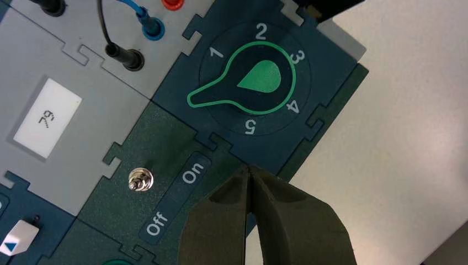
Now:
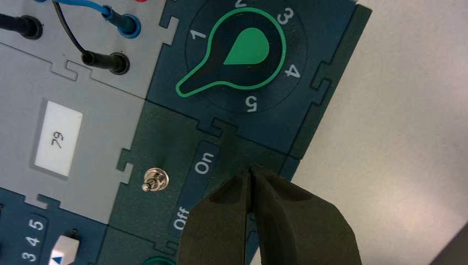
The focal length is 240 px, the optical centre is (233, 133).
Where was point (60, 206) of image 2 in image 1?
[29, 188]
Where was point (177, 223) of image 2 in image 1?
[150, 227]
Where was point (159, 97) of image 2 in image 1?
[164, 101]
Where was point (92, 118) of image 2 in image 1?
[91, 106]
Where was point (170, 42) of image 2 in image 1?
[188, 53]
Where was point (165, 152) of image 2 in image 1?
[156, 155]
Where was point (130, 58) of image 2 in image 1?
[146, 58]
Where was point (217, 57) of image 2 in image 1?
[232, 78]
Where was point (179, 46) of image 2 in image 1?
[196, 59]
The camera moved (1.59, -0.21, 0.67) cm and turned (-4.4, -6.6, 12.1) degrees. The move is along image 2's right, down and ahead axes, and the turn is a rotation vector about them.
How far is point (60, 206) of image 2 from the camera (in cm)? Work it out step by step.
In image 1: (29, 188)
Lens distortion: small
Without the rotation = (29, 188) rotated by (4.4, 6.6, -12.1) degrees = (88, 200)
Shift in x = 88 − 60 = 28 px
Pixels from centre = 88 − 233 = -145 px
Depth = (focal length × move right − pixels from centre × move ahead) ÷ shift = (240 × 1.59 − (-145) × 0.67) ÷ 28 = (381.6 − (-97.15)) ÷ 28 = 478.75 ÷ 28 = 17.1 cm
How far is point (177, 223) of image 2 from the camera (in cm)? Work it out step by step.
In image 1: (150, 227)
Lens distortion: small
Without the rotation = (150, 227) rotated by (4.4, 6.6, -12.1) degrees = (200, 216)
Shift in x = 200 − 177 = 23 px
Pixels from centre = 200 − 233 = -33 px
Depth = (focal length × move right − pixels from centre × move ahead) ÷ shift = (240 × 1.59 − (-33) × 0.67) ÷ 23 = (381.6 − (-22.11)) ÷ 23 = 403.71 ÷ 23 = 17.6 cm
